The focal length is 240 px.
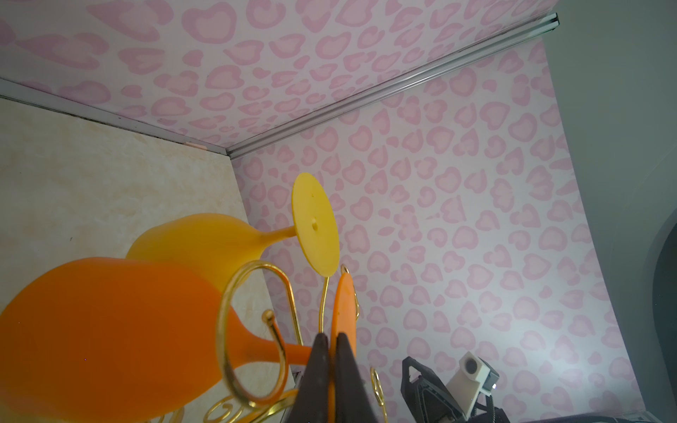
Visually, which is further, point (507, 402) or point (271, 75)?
point (507, 402)

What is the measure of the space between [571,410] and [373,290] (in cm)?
63.3

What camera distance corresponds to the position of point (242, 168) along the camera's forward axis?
0.799 m

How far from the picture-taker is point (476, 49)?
63.1 cm

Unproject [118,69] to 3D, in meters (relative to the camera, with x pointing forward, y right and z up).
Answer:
(0.349, -0.311, 0.197)

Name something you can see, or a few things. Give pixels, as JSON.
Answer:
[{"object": "yellow glass", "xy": [206, 241]}, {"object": "orange wine glass", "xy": [110, 329]}]

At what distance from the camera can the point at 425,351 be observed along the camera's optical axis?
0.745 metres

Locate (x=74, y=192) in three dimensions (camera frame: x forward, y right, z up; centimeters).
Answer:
(32.7, -35.3, 2.4)

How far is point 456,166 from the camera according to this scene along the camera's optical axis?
0.694 metres

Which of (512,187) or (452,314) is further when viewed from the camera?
(452,314)

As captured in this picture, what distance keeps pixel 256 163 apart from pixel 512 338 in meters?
0.936

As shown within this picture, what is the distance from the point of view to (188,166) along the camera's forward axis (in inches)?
21.86

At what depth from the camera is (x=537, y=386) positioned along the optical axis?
69.3 centimetres

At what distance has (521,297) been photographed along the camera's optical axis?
693 millimetres

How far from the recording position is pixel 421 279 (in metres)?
0.735

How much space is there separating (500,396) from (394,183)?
2.239 feet

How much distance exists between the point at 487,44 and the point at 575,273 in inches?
25.18

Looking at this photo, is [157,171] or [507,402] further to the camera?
[507,402]
